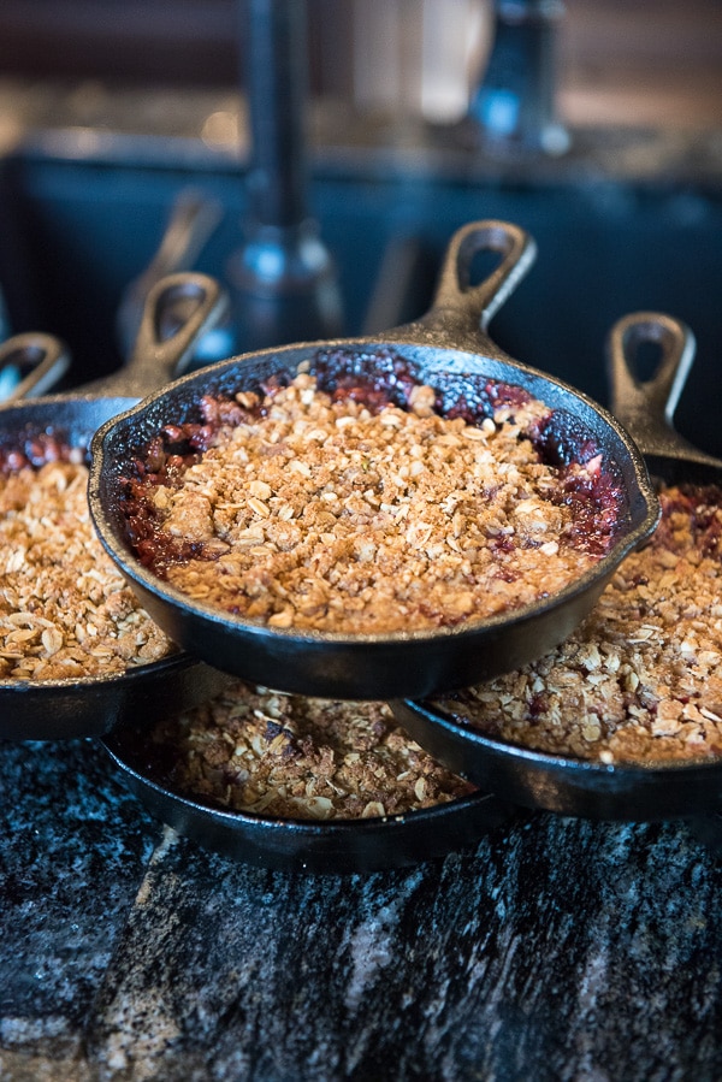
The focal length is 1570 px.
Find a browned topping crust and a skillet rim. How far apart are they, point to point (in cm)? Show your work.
Browned topping crust: pixel (367, 510), depth ≈ 47.1 cm
Skillet rim: pixel (364, 637), depth ≈ 40.9 cm
Offset in the image plane ≈ 3.4 cm
Depth offset = 47.1 - 40.9 = 6.2 cm
Straight-line distance = sqrt(offset in the image plane^2 + depth offset^2) = sqrt(3.4^2 + 6.2^2) = 7.1 cm
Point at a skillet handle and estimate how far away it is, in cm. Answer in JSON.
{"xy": [483, 296], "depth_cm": 54.0}
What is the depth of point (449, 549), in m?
0.455
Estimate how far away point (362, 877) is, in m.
0.489
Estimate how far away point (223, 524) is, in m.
0.467
